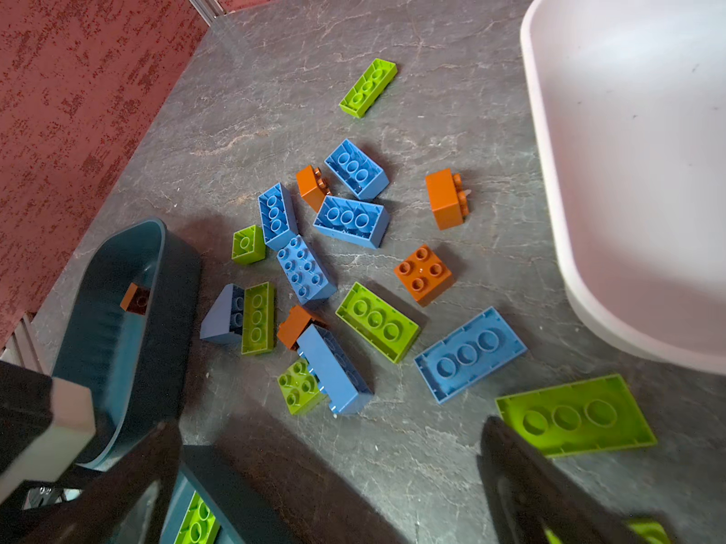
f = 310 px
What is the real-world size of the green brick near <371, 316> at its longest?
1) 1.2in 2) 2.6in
2)
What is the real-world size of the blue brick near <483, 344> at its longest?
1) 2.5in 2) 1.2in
1)
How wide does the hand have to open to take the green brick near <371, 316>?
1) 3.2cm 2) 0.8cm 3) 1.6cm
1)
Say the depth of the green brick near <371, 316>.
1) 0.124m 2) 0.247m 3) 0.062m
2)
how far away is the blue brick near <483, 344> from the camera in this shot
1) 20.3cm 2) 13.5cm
1)
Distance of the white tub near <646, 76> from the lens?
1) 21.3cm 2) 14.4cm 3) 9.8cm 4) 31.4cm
1)
